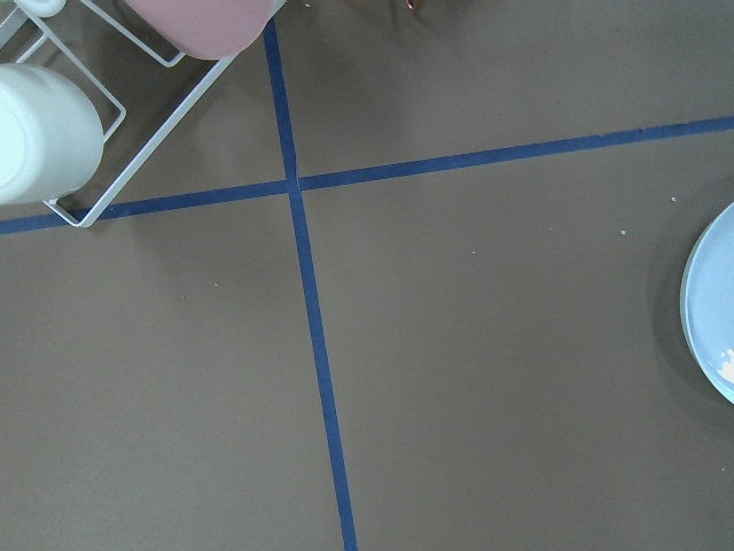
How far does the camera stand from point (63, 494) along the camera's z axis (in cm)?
38.7

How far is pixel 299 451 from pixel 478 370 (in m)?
0.147

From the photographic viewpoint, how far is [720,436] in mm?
419

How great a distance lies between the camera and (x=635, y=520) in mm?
418

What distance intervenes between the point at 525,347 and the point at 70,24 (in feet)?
1.310

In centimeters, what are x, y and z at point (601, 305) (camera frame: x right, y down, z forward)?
(17.8, 2.1, 40.6)

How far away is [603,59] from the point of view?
0.395 meters

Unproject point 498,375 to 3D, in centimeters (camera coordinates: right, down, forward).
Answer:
(9.9, 7.4, 40.4)

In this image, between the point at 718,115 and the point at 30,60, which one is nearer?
the point at 30,60

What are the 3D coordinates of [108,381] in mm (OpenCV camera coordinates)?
(-187, 74, 385)

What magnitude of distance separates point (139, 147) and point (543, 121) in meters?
0.292

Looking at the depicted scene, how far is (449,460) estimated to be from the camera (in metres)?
0.405

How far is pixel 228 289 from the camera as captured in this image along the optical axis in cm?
38.7

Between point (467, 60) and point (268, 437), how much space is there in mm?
313

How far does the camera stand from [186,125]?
378 millimetres

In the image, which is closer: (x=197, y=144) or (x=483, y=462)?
(x=197, y=144)

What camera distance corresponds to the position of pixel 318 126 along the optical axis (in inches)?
15.14

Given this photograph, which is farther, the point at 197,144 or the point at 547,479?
the point at 547,479

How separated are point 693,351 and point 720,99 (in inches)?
7.58

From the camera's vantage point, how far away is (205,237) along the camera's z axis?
38.4 cm

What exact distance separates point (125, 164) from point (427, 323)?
244mm
